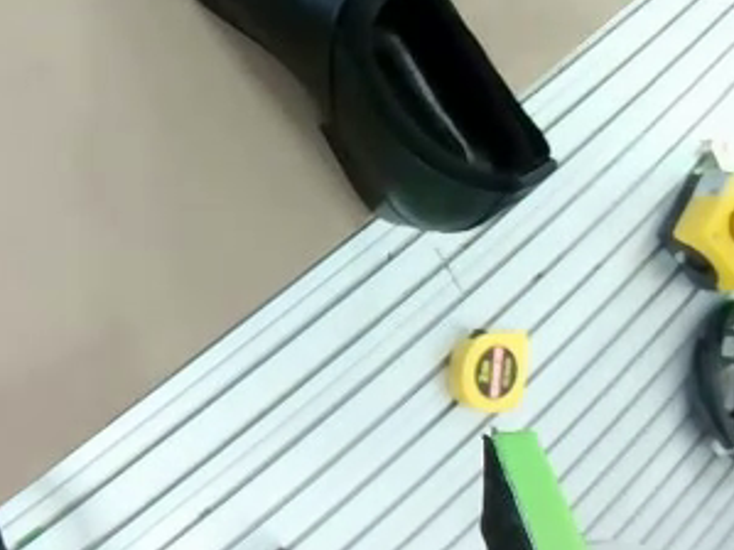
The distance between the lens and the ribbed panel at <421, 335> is 25.4 inches.
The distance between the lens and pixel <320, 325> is 23.9 inches.
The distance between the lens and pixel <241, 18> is 15.3 inches.
